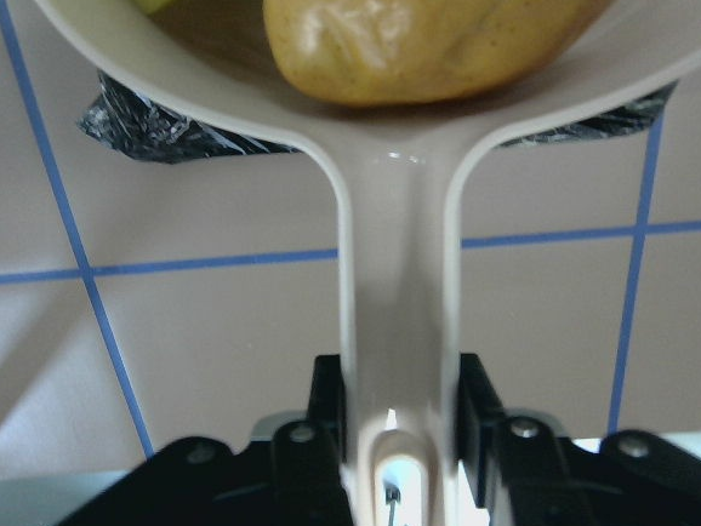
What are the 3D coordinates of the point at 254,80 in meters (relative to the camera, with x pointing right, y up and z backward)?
(-0.031, 0.058, -0.179)

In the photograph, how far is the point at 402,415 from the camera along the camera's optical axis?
144mm

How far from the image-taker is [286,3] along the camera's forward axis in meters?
0.137

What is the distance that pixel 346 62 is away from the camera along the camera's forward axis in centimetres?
13.6

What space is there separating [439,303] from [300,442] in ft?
0.167

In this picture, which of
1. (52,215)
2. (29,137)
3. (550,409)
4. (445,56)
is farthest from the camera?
(550,409)

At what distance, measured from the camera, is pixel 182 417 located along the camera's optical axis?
0.596 metres

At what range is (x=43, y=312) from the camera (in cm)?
52.4

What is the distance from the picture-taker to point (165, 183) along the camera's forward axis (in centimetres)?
46.2

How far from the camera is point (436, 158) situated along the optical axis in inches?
5.54

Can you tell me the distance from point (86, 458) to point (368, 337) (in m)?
0.594

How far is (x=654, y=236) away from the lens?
0.502 metres

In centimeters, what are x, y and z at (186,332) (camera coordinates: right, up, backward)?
(-15.5, -6.6, -54.0)

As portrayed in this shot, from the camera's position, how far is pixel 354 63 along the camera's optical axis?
0.445ft

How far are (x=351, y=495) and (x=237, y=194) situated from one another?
0.355 m

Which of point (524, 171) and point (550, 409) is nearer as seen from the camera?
point (524, 171)

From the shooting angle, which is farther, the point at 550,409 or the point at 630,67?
the point at 550,409

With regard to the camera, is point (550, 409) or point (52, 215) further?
point (550, 409)

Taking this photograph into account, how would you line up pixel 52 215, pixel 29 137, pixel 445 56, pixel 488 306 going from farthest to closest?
pixel 488 306 → pixel 52 215 → pixel 29 137 → pixel 445 56

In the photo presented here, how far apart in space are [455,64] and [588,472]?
93 millimetres

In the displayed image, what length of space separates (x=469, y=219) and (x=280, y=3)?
371mm

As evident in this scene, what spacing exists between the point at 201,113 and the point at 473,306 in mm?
428

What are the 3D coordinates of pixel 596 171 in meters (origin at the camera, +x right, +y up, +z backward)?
(0.204, 0.076, -0.467)
